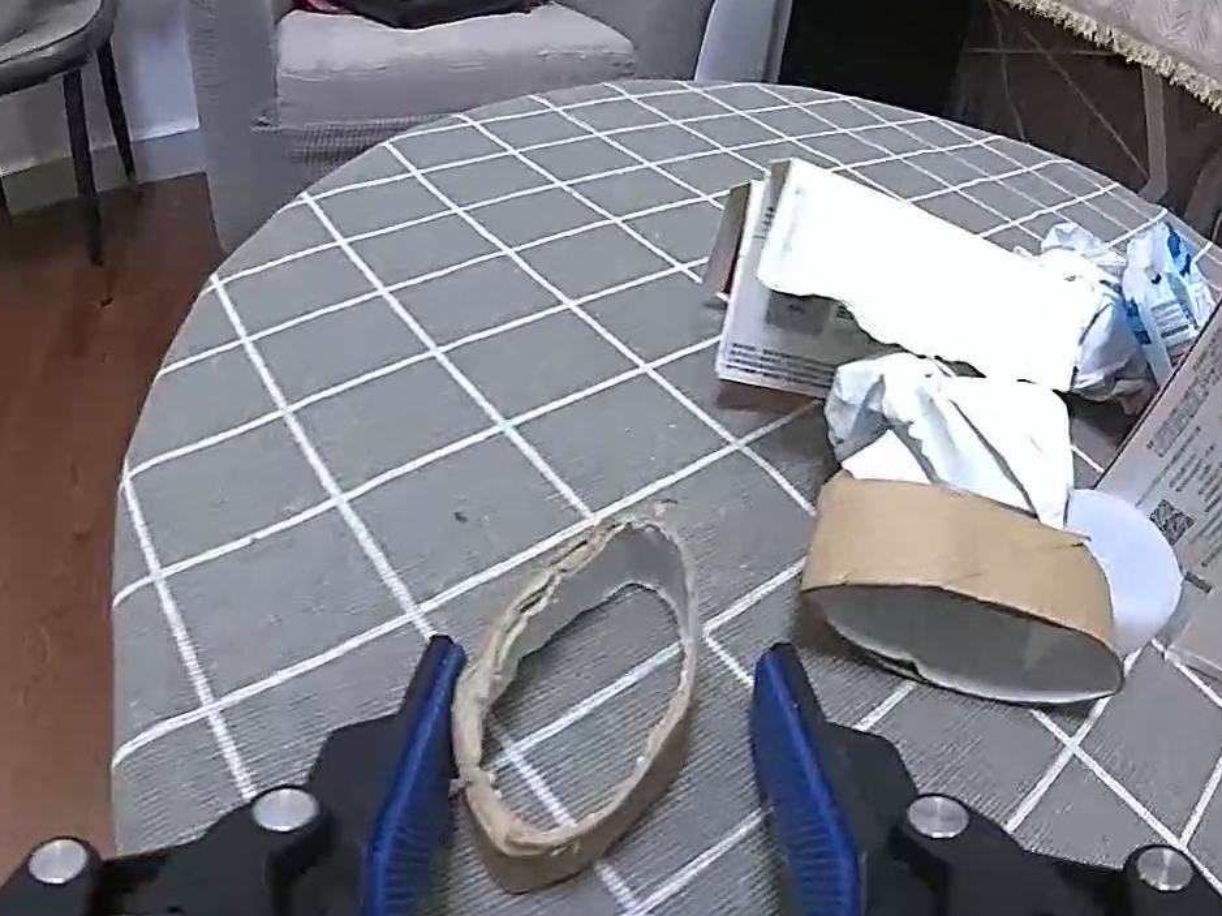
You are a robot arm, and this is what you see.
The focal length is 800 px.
(1) Distance from the tape roll at pixel (618, 555) to the grey armchair at pixel (292, 90)? Measure in centimetres. Use a full sentence.
Solution: The distance separating the grey armchair at pixel (292, 90) and the tape roll at pixel (618, 555) is roughly 93.2 centimetres.
(2) In this image, is the tape roll narrower than 9 centimetres?
Solution: Yes.
(3) In this image, which is closer: the tape roll or the grey armchair at pixel (292, 90)? Use a full sentence.
Solution: Of the two, the tape roll and the grey armchair at pixel (292, 90), the one nearest the camera is the tape roll.
